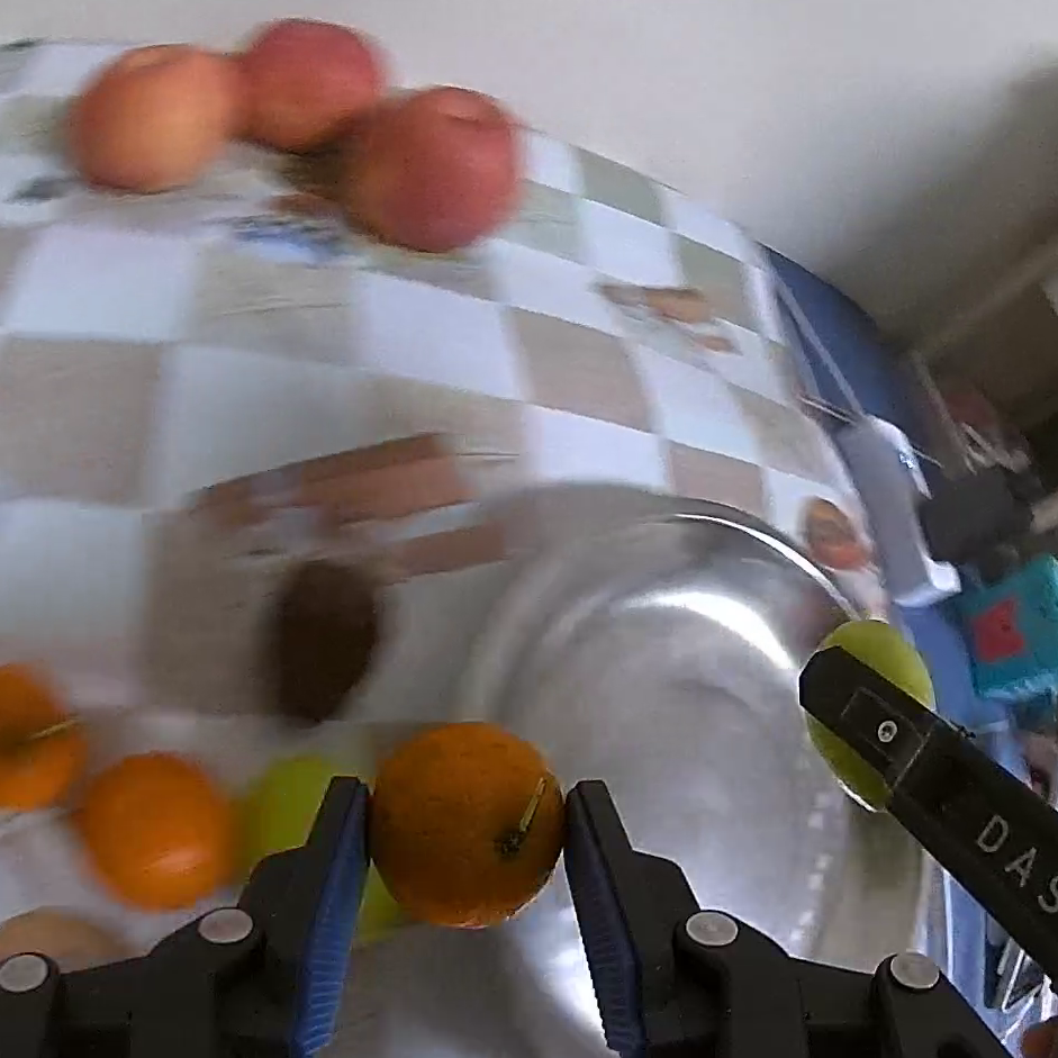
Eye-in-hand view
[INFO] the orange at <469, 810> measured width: 3.1 cm.
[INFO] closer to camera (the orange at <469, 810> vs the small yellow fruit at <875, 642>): The orange.
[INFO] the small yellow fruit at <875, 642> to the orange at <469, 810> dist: 11.9 cm.
